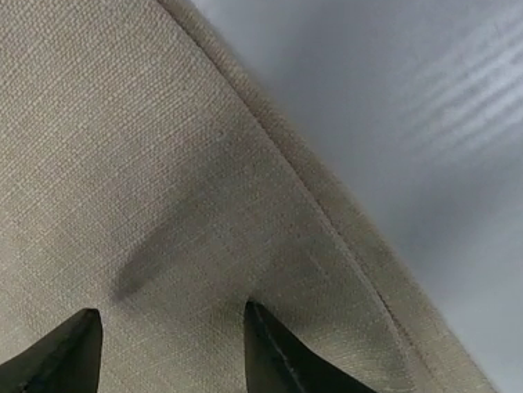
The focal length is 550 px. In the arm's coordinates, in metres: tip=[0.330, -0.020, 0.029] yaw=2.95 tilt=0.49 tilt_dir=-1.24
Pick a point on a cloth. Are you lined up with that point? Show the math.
Cloth: at (4, 137)
Spot straight below the gripper: (173, 317)
Gap right in the image ≈ -0.041 m
Gap up in the image ≈ 0.048 m
Image right, in the arm's axes = (cos(yaw), sin(yaw)) = (cos(2.95), sin(2.95)) = (-0.982, 0.190)
Image up, in the arm's axes = (-sin(yaw), cos(yaw)) = (-0.190, -0.982)
Move = gap right * image right + gap up * image up = -0.041 * (-0.982, 0.190) + 0.048 * (-0.190, -0.982) = (0.031, -0.055) m
Target = tip + move = (0.330, -0.020) + (0.031, -0.055) = (0.361, -0.075) m
Distance to move = sqrt(0.031^2 + (-0.055)^2) = 0.063 m
Lined up (within 0.02 m)? 0.063 >= 0.02, so no
